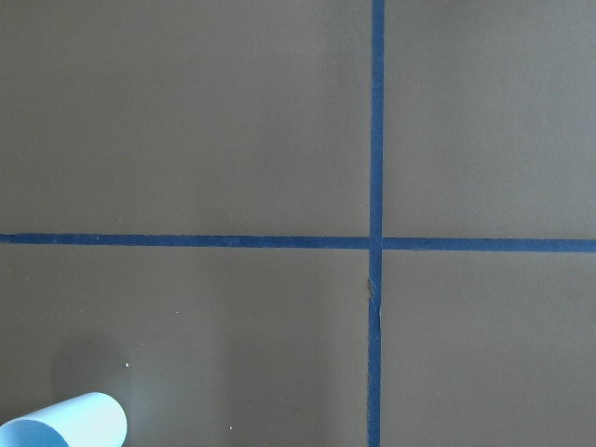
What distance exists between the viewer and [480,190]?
1.130ft

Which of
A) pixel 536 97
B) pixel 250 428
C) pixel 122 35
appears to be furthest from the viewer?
pixel 122 35

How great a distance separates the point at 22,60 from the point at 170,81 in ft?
0.488

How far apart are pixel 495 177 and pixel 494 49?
10.3 centimetres

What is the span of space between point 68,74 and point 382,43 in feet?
0.929

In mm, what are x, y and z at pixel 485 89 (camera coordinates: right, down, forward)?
(150, -106, 345)

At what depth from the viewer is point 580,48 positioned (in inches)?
13.25

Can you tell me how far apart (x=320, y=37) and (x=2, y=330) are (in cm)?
39.1

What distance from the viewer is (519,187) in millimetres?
341

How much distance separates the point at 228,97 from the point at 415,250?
0.205 m

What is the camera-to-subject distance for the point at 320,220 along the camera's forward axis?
0.361 metres

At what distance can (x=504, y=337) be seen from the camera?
0.340 metres

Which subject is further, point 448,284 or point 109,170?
point 109,170

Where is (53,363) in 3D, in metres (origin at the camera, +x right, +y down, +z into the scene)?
(-0.223, 0.129, 0.390)

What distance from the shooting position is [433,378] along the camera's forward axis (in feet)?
1.135

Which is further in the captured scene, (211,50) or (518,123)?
(211,50)

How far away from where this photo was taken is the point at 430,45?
0.352 meters

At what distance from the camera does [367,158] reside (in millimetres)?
357

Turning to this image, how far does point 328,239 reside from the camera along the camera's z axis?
14.15 inches

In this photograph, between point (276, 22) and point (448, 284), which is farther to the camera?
point (276, 22)

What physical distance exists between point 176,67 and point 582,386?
42.4cm

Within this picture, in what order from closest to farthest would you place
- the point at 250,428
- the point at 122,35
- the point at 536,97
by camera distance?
the point at 536,97 → the point at 250,428 → the point at 122,35

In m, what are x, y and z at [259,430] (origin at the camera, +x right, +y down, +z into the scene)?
(-0.034, 0.176, 0.363)
